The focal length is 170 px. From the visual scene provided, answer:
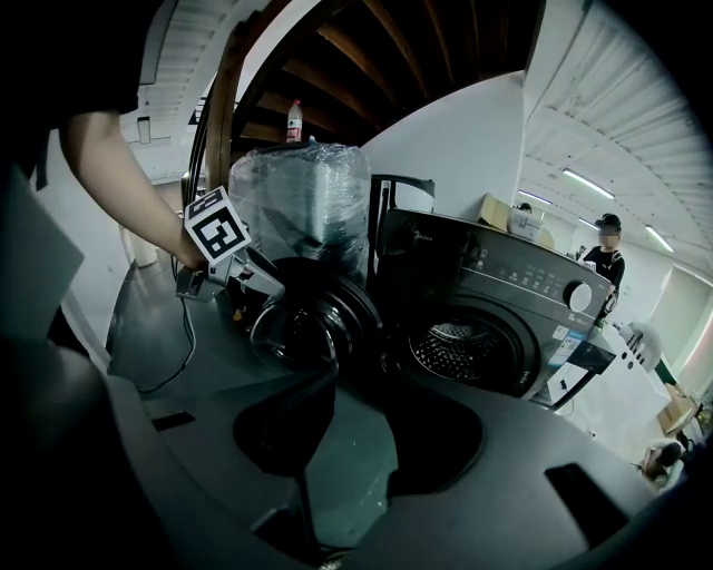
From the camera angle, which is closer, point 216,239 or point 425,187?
point 216,239

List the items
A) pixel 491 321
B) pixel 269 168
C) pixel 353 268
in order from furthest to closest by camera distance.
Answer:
pixel 353 268 > pixel 269 168 > pixel 491 321

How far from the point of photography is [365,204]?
0.796m

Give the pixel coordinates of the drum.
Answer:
(461,346)

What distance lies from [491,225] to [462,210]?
68.1 centimetres

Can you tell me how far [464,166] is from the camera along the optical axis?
117.5 centimetres

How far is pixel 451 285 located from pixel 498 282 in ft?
0.341

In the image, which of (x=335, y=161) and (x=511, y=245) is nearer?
(x=511, y=245)

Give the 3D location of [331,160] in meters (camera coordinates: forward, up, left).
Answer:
(0.526, 0.459, 0.106)

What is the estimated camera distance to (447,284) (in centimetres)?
36.9

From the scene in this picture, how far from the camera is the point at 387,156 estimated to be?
1.424 meters

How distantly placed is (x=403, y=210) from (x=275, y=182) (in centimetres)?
49.6

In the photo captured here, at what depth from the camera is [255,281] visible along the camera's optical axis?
0.822ft

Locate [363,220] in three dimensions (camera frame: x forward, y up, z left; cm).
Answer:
(84.0, 34.0, -1.6)

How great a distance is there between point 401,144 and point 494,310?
1.737 metres

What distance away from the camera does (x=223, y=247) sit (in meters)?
0.182

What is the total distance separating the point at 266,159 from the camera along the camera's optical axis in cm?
50.2

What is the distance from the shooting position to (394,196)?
1.141 meters
